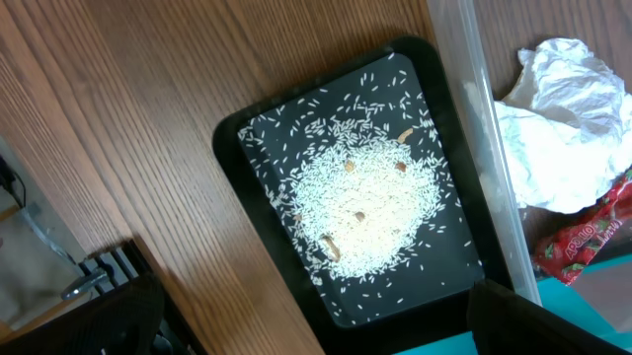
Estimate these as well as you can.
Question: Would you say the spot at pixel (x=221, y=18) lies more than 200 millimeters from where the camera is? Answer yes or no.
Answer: yes

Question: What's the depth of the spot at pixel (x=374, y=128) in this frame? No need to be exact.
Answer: 285 millimeters

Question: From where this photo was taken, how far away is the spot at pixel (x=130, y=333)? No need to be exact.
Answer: 81 millimeters

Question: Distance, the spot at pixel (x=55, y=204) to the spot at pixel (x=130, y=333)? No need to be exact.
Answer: 334 millimeters

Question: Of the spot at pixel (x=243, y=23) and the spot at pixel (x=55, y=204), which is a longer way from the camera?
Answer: the spot at pixel (x=55, y=204)

